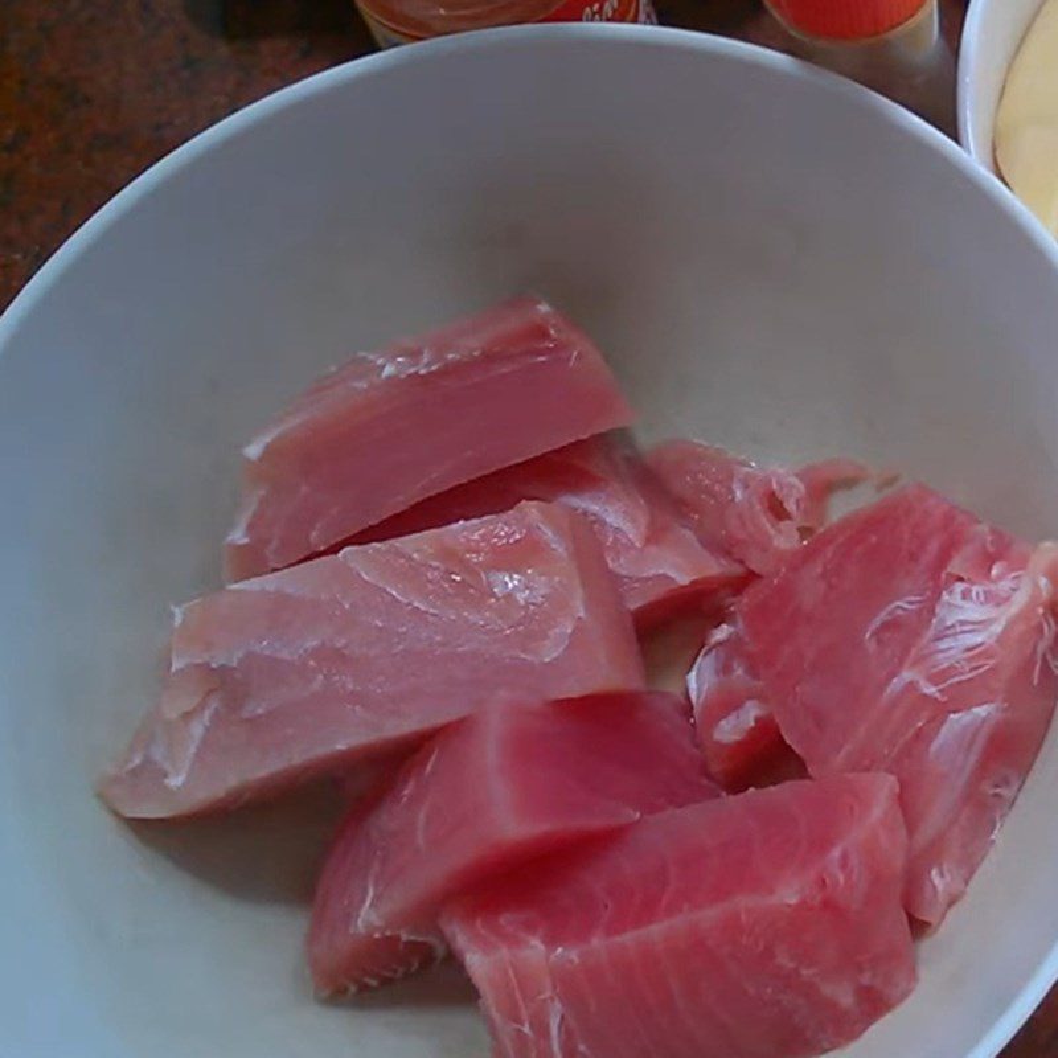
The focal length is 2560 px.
Prompt: Work out how far the raw tuna chunk near 372,655 is from the camera's viewpoint. Use centimetres.
Response: 44.9

Prompt: Need depth of the point at 913,892 from the camera. Use centimetres.
Response: 42.5

Prompt: how far away is the point at 185,165 from the camera in this shot
Use centimetres.
Response: 46.9

Prompt: please estimate depth for the point at 365,158
Use centimetres.
Response: 47.8

Prompt: How far back from the lens is the point at 673,575? Use centimetres.
Response: 46.7

Prompt: Work out how far the raw tuna chunk near 372,655 is from the point at 673,575. Use centimetres.
Response: 5.8

